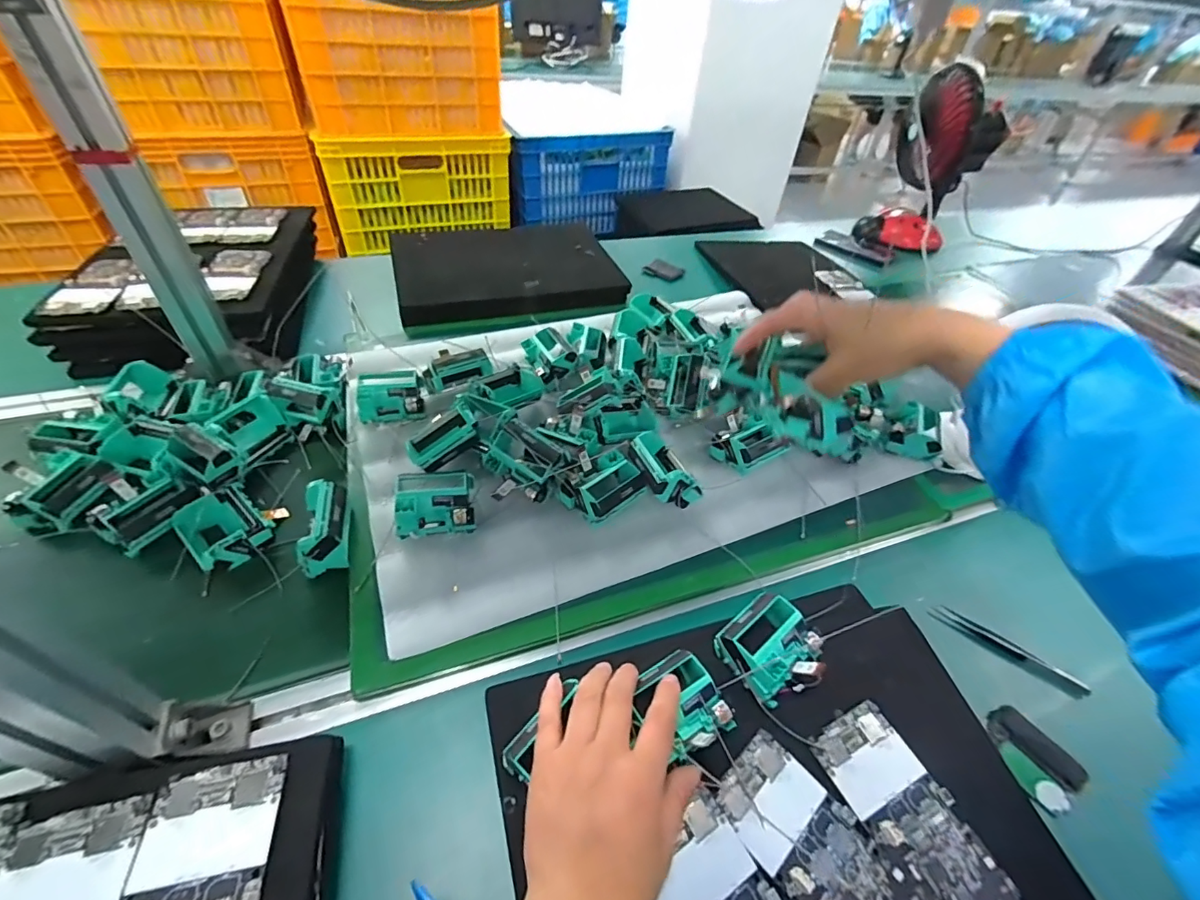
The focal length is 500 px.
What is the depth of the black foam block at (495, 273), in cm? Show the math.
Opposite edges: (397, 301), (626, 276)
Physical size ≈ 37.8 cm
Size in pixels = √((626 - 397)² + (301 - 276)²) = 230 px
Distance = focal length · physical size / size in pixels = 500 · 37.8 / 230 = 82.2 cm
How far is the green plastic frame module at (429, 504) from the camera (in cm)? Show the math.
Opposite edges: (394, 506), (474, 507)
Physical size ≈ 7.5 cm
Size in pixels = √((474 - 394)² + (507 - 506)²) = 80 px
Distance = focal length · physical size / size in pixels = 500 · 7.5 / 80 = 46.9 cm
